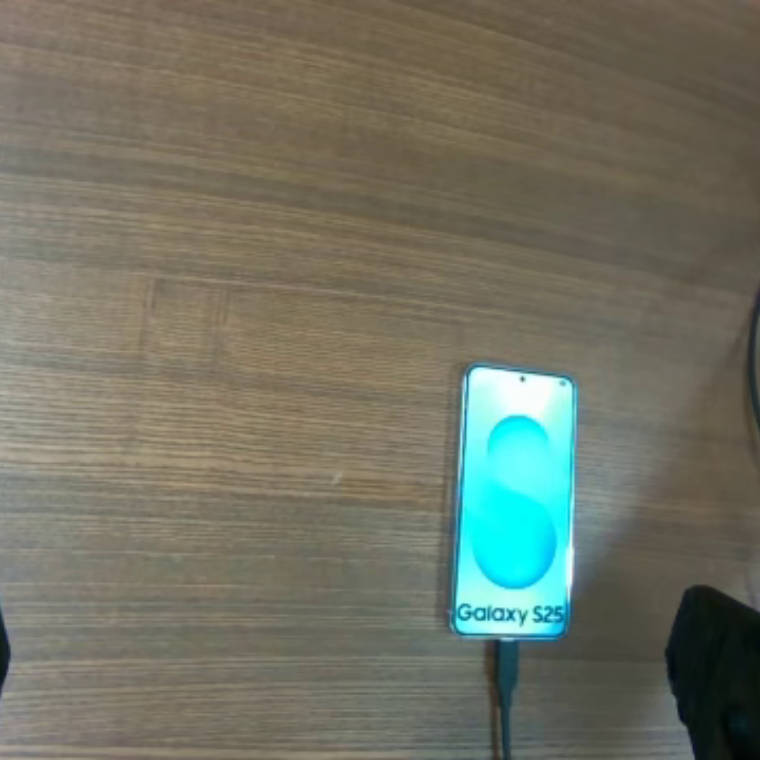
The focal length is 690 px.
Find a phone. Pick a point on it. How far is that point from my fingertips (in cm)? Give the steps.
Where the fingertips would meet: at (336, 624), depth ~ 9.5 cm
Phone: at (518, 412), depth ~ 38.3 cm
Forward = object depth - fingertip depth = 38.3 - 9.5 = 28.8 cm
Right of the fingertips ~ 9.8 cm
Down from the fingertips ~ -1.7 cm
Straight-line distance = sqrt(forward**2 + right**2 + down**2) = sqrt(28.8**2 + 9.8**2 + (-1.7)**2) = 30.5 cm
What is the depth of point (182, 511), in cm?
33.4
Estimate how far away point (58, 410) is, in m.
0.323
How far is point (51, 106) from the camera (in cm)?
34.0
